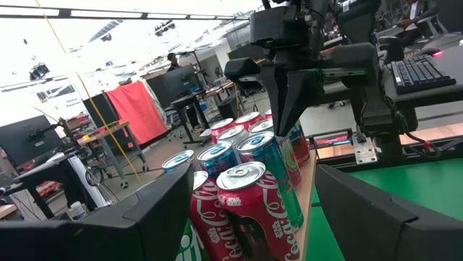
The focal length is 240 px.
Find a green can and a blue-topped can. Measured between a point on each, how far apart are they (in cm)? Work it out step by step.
Green can: at (189, 247), depth ≈ 21.4 cm
Blue-topped can: at (215, 158), depth ≈ 30.5 cm
Gap in the image plane ≈ 7.4 cm
Depth gap = 30.5 − 21.4 = 9.1 cm
Total distance = √(gap in the image plane² + depth gap²) = √(7.4² + 9.1²) = 11.7 cm
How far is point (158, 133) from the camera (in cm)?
516.9
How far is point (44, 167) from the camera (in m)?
2.493
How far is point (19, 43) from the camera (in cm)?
404.5
